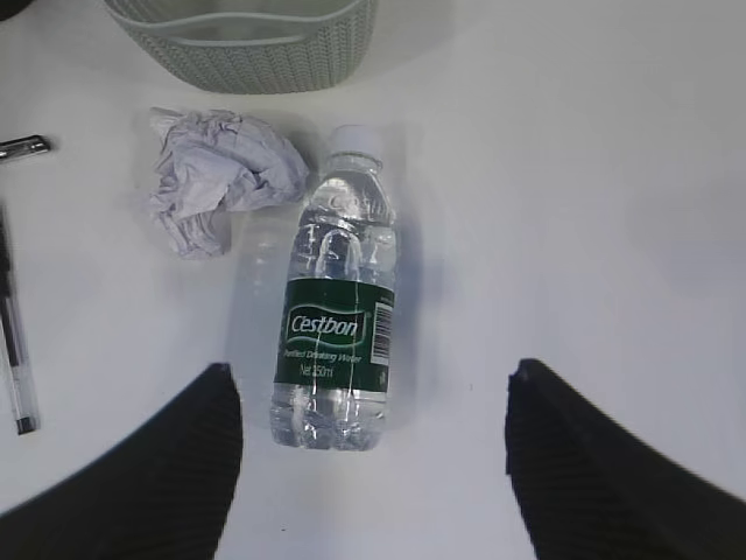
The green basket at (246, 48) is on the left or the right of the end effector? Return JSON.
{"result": "left"}
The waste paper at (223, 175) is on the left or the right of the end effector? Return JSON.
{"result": "left"}
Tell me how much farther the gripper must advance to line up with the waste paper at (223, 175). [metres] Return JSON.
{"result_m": 0.210}
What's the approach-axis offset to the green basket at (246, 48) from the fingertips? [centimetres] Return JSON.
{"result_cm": 22.5}
